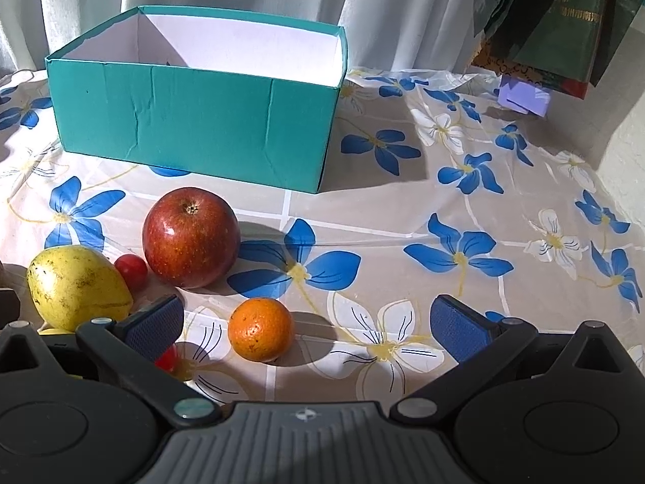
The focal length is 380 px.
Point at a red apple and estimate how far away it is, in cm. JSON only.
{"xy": [192, 235], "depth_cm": 23.3}
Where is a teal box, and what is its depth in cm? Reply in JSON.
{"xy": [212, 91], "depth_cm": 29.3}
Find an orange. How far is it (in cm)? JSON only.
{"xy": [259, 327], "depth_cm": 20.9}
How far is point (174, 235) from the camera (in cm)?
23.2
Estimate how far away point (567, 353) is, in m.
0.065
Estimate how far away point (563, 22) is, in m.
0.332
